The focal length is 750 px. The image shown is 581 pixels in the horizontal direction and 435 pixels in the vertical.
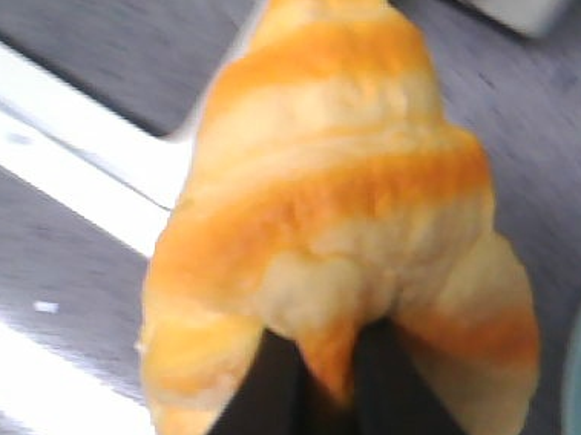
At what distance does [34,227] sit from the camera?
32.6 centimetres

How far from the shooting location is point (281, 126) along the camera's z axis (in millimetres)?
128

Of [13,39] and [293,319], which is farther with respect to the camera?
[13,39]

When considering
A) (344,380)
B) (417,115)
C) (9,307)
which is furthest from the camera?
(9,307)

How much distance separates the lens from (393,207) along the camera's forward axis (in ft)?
0.397

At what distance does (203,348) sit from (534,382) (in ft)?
0.190

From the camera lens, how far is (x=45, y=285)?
321 mm

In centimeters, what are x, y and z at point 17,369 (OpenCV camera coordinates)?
(-10.9, 6.1, 31.4)

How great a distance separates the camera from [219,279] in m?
0.121

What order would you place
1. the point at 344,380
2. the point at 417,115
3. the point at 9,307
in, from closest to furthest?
1. the point at 344,380
2. the point at 417,115
3. the point at 9,307

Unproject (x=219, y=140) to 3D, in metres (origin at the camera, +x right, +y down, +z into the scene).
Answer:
(-0.013, -0.014, 0.136)

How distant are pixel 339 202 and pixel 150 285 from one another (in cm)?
3.7

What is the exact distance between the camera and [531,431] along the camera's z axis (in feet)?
1.006

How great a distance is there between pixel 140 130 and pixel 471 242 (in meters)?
0.199

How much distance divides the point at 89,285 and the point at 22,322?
30 millimetres

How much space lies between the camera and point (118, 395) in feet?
1.022

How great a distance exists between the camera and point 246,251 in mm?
120

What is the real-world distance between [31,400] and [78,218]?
7.5 cm

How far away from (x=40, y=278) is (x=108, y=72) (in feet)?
0.307

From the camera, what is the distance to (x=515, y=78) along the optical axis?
0.334m

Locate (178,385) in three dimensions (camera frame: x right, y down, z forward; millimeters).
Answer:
(-18, 27, 124)

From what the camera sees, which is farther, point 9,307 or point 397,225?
point 9,307
